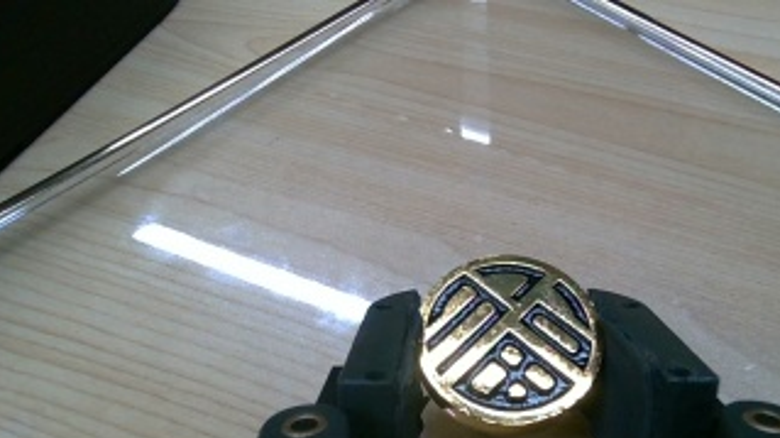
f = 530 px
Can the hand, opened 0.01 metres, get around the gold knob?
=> No.
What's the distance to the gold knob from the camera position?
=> Approx. 0.086 metres.
